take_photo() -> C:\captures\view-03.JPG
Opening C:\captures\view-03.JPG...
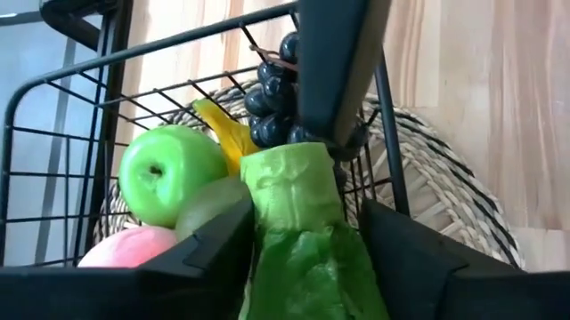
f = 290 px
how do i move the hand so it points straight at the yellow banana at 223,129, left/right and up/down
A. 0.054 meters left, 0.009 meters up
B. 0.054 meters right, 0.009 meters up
A.

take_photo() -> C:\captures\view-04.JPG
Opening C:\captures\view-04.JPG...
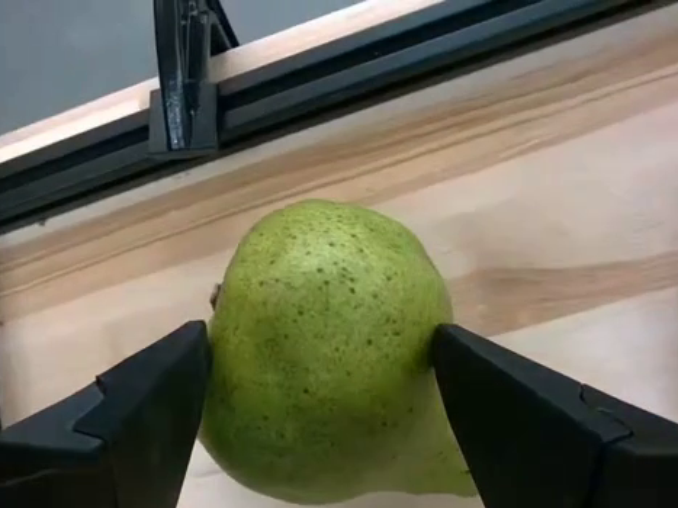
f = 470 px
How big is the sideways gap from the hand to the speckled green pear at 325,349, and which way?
0.002 meters left

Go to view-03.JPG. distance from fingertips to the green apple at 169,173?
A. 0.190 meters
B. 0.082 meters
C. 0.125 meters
C.

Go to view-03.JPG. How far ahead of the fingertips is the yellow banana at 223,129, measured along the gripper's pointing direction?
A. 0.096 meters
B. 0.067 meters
A.

